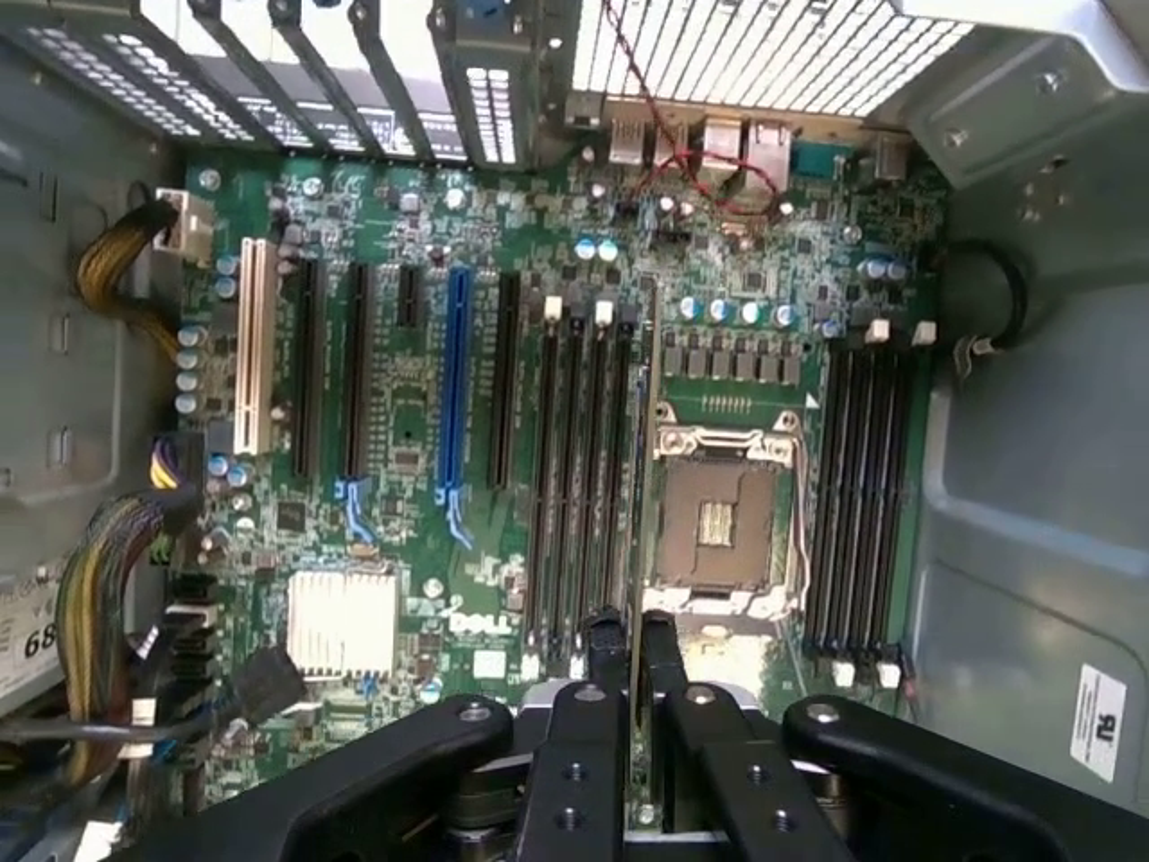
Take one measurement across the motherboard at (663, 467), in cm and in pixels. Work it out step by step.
Actual span ≈ 30.7 cm
Edge pixels: (205, 477), (919, 462)
Apparent span = √((919 - 205)² + (477 - 462)²) = 714 px
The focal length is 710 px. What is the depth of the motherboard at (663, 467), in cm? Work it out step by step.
Distance from the camera = focal length · actual span / apparent span = 710 · 30.7 / 714 = 30.5 cm
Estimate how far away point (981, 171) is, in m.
0.238
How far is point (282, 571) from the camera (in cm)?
30.2
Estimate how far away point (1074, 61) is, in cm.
17.5
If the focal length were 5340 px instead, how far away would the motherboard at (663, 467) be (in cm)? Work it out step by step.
Distance from the camera = focal length · actual span / apparent span = 5340 · 30.7 / 714 = 229.6 cm
